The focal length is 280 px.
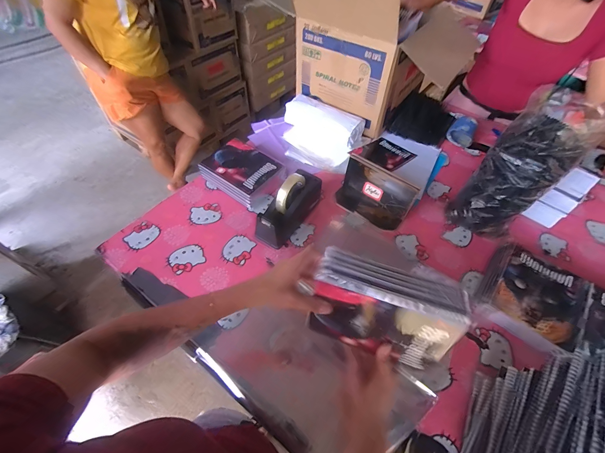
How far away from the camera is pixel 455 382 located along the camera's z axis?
21.67 inches

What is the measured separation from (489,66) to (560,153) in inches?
26.87

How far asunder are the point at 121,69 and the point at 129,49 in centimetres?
10.8

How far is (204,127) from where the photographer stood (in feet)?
7.493

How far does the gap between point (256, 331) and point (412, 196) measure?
1.643ft

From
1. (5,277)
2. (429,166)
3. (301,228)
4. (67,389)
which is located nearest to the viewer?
(67,389)

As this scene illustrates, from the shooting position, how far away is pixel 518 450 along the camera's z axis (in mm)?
383

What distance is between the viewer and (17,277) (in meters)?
1.288

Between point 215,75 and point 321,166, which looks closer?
point 321,166

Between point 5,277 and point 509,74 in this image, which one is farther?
point 5,277

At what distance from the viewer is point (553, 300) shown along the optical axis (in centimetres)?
60.4

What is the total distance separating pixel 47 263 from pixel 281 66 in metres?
2.276

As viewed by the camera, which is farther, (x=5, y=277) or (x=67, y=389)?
(x=5, y=277)

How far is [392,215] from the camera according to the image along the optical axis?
0.773 m

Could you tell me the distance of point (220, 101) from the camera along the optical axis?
2.210 metres

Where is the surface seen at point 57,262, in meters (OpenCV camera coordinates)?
(-1.553, 0.230, 1.795)

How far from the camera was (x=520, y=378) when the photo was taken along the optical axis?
18.68 inches

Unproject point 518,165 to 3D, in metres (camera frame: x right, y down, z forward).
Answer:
(0.449, -0.128, 0.590)

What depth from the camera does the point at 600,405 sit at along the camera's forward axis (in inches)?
12.72

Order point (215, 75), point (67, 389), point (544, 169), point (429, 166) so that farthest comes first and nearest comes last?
point (215, 75)
point (429, 166)
point (544, 169)
point (67, 389)

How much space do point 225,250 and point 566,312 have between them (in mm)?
767

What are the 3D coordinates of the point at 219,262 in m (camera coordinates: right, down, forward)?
(-0.203, 0.088, 0.692)

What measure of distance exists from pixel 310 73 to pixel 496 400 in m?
1.007
